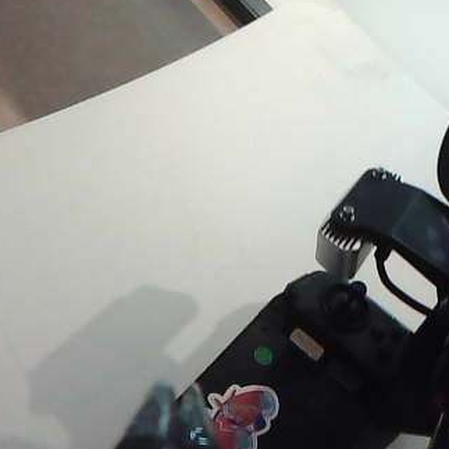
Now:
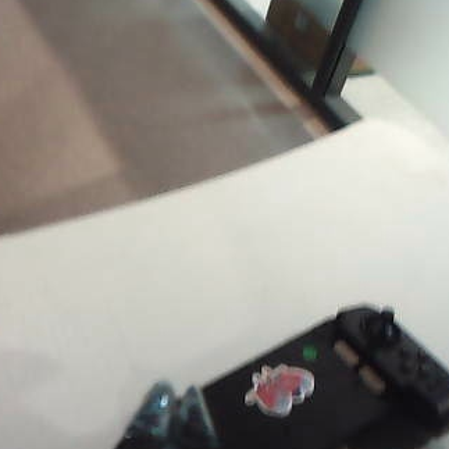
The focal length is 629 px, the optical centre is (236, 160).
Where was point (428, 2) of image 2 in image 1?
out of view
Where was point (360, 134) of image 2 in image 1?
[279, 23]
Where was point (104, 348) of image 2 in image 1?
out of view
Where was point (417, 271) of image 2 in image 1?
hidden
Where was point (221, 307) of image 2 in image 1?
[138, 286]
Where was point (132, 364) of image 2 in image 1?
[21, 393]
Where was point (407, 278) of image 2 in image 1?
hidden
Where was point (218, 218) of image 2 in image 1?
[122, 156]
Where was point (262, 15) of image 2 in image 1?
out of view
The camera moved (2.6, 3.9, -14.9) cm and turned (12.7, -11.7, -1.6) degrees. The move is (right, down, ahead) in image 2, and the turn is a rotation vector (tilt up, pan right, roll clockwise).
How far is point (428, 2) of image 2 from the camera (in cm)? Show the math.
In image 1: out of view, so can't triangulate
Depth by eye ≈ 153.2 cm
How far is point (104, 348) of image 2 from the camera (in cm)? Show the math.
In image 1: out of view, so can't triangulate
Depth by eye ≈ 45.6 cm
